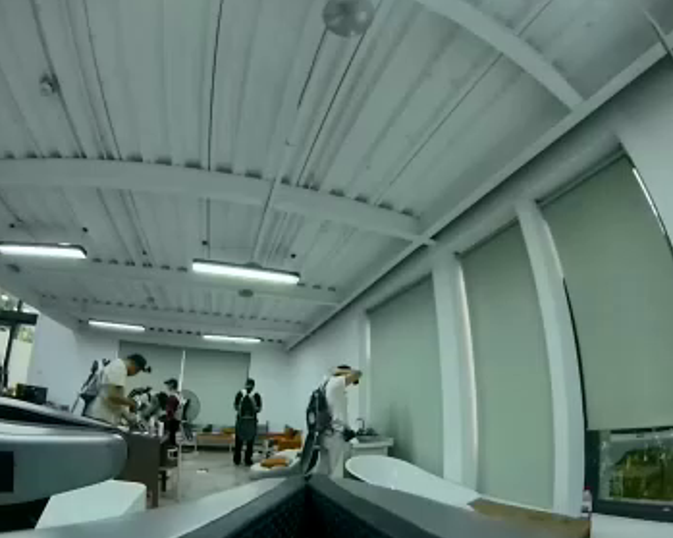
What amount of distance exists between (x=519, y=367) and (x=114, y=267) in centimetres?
450.5

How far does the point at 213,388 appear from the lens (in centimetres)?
449.6

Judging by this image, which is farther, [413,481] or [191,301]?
[191,301]

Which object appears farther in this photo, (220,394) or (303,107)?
(220,394)

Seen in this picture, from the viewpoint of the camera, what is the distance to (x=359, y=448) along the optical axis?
8.281 ft

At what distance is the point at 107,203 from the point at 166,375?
329.9 cm

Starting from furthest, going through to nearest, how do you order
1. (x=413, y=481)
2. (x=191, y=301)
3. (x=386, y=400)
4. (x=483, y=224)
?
(x=191, y=301)
(x=386, y=400)
(x=483, y=224)
(x=413, y=481)

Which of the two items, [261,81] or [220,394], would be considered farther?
[220,394]

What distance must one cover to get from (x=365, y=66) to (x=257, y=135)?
84.1cm

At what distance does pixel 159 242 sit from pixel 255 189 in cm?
154.5

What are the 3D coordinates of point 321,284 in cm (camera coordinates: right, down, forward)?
(-21.3, 21.0, 408.4)

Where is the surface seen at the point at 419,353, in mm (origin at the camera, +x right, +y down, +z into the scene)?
(869, 848, 2878)

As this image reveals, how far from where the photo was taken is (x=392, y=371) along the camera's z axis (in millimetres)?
3244

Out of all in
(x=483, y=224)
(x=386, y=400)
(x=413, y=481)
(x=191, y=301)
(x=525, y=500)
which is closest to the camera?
(x=525, y=500)

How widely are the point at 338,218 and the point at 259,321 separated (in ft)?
10.023

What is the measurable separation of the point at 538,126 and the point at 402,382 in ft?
8.593

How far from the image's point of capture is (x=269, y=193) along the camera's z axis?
225.2 cm

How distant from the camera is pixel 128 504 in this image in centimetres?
91.1

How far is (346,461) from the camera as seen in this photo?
7.346ft

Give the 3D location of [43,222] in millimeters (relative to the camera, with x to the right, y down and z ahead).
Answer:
(-3149, -693, 2355)

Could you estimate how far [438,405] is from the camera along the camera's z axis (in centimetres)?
242.0

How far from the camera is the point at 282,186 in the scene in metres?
2.387

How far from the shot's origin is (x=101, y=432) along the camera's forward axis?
10.5 centimetres
